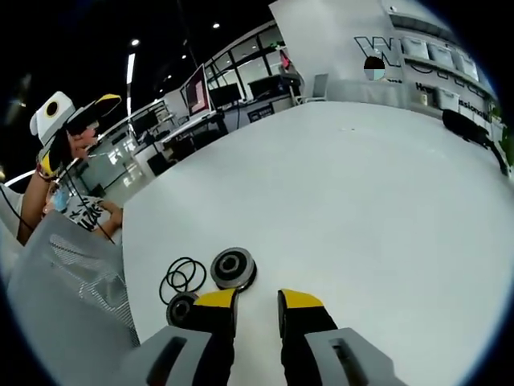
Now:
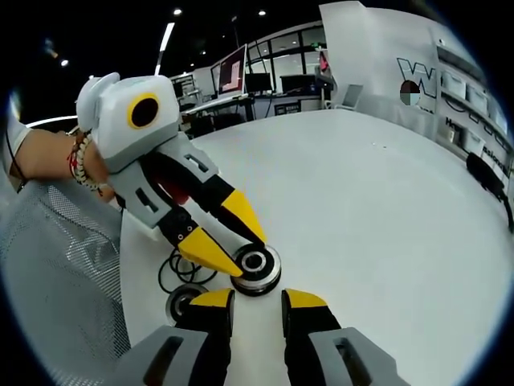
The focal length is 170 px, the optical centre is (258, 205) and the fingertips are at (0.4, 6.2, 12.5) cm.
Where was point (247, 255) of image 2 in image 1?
[224, 259]
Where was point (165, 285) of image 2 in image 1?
[165, 298]
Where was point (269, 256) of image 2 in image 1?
[242, 257]
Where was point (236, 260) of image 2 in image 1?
[215, 266]
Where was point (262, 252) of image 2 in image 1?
[235, 254]
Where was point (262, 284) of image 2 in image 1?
[239, 281]
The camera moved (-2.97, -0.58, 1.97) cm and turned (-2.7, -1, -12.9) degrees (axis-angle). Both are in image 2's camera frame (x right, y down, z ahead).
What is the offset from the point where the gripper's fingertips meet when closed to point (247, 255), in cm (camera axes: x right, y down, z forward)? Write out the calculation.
In image 1: (224, 259)
Lens distortion: small
Corrected for the turn = (224, 259) rotated by (2.7, 1, 12.9) degrees = (217, 242)
Disparity in x = 217 - 247 = -30 px
Pixels from centre = 217 - 258 = -41 px
Depth = (focal length * move right - pixels from centre * move ahead) / disparity = (170 * (-2.97) - (-41) * 1.97) / (-30) = (-504.9 - (-80.77)) / (-30) = -424.13 / (-30) = 14.1 cm
Right of the camera = (x - centre x) * depth / focal length = (247 - 258) * 14.1 / 170 = -0.9 cm
Down from the camera = (y - centre y) * depth / focal length = (255 - 205) * 14.1 / 170 = 4.1 cm
From the fingertips = (right, down, depth) - fingertips = (-0.9, 4.1, 14.1) - (0.4, 6.2, 12.5) = (-1.3, -2.1, 1.6) cm
Is that point where the fingertips would close? no
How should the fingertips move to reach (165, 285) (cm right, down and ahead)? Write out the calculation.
In image 1: (165, 298)
Lens distortion: too large to triangulate
Depth ≈ 13.6 cm
Right of the camera ≈ -9.1 cm
Down from the camera ≈ 7.8 cm
From the fingertips = (right, down, depth) - fingertips = (-9.1, 7.8, 13.6) - (0.4, 6.2, 12.5) = (-9.5, 1.6, 1.1) cm
Is that point where the fingertips would close? no
